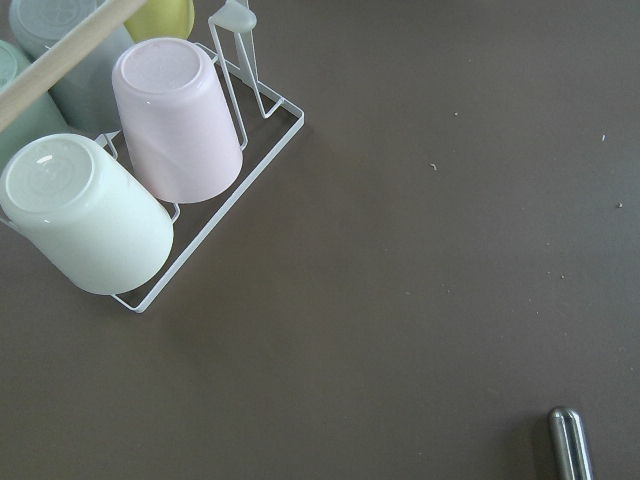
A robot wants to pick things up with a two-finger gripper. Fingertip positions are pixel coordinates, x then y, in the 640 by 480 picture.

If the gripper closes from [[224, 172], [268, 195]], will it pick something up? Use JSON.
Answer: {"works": false, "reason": "blocked"}

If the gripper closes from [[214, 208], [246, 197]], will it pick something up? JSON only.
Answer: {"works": false, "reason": "slips"}

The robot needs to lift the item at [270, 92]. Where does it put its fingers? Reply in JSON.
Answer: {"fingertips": [[216, 196], [242, 210]]}

